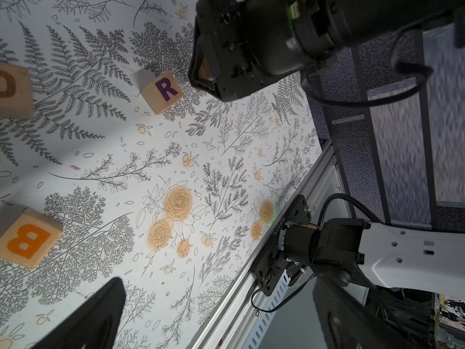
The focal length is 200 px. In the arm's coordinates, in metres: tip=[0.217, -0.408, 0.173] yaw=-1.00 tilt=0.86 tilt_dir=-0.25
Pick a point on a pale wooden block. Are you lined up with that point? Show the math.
Pale wooden block: pixel (163, 92)
Spot straight below the gripper: (126, 233)
Gap right in the picture ≈ 0.024 m
Gap up in the picture ≈ 0.140 m
Picture right, in the arm's axes = (cos(yaw), sin(yaw)) = (cos(-1.00), sin(-1.00)) = (0.540, -0.841)
Picture up, in the arm's axes = (-sin(yaw), cos(yaw)) = (0.841, 0.540)
Move = gap right × picture right + gap up × picture up = 0.024 × (0.540, -0.841) + 0.140 × (0.841, 0.540) = (0.131, 0.055) m
New position = tip + move = (0.217, -0.408) + (0.131, 0.055) = (0.348, -0.353) m
Distance to move = √(0.131² + 0.055²) = 0.142 m
Lined up (within 0.02 m)? 0.142 ≥ 0.02, so no
